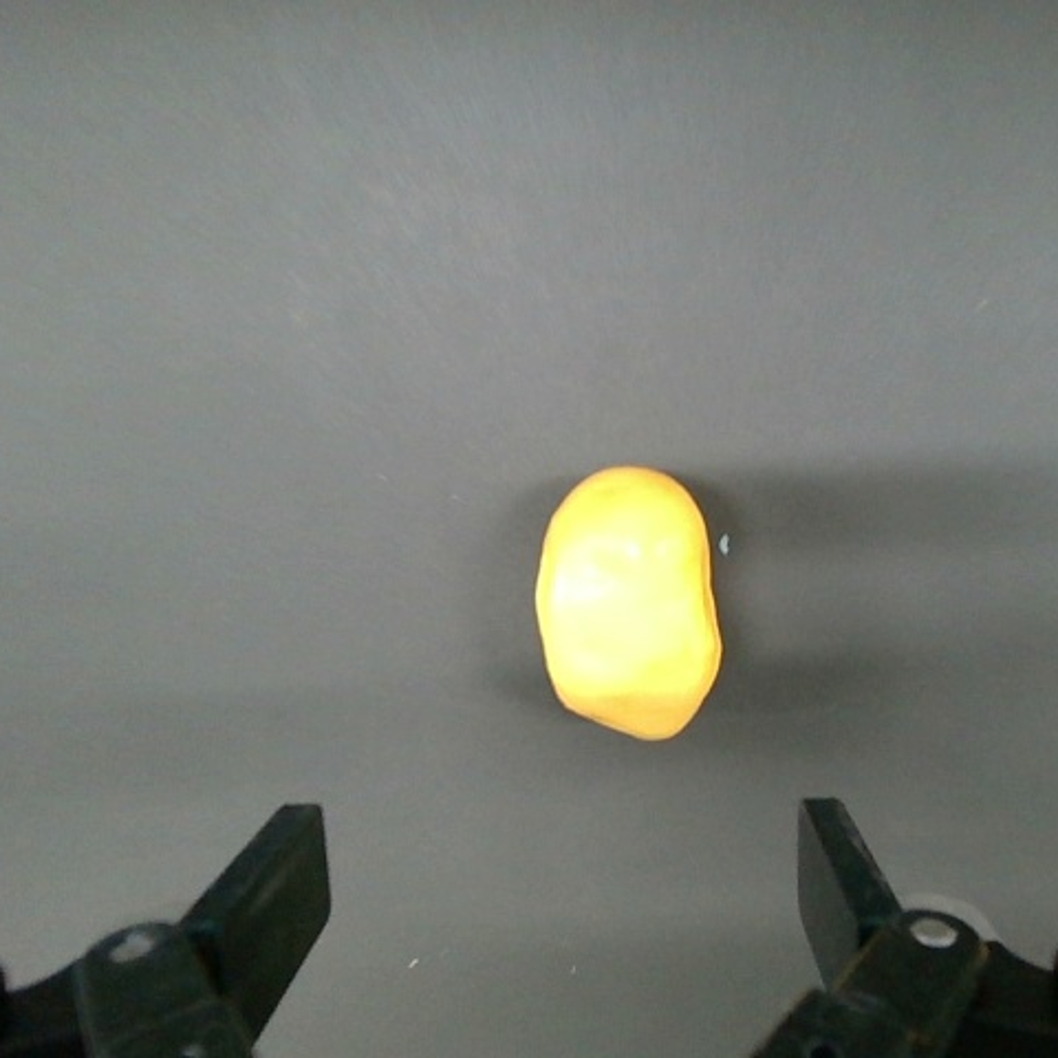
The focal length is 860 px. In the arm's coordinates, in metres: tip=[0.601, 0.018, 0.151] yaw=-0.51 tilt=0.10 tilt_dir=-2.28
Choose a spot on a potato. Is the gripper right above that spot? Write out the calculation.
Potato: pixel (629, 602)
Spot straight below the gripper: (593, 669)
Error right in the picture ≈ 0.012 m
Error up in the picture ≈ 0.022 m
Picture right, in the arm's axes = (cos(yaw), sin(yaw)) = (cos(-0.51), sin(-0.51)) = (0.873, -0.488)
Picture up, in the arm's axes = (-sin(yaw), cos(yaw)) = (0.488, 0.873)
Move = error right × picture right + error up × picture up = 0.012 × (0.873, -0.488) + 0.022 × (0.488, 0.873) = (0.021, 0.013) m
New position = tip + move = (0.601, 0.018) + (0.021, 0.013) = (0.622, 0.031) m
Distance to move = √(0.021² + 0.013²) = 0.025 m
Lined up (within 0.02 m)? 0.025 ≥ 0.02, so no
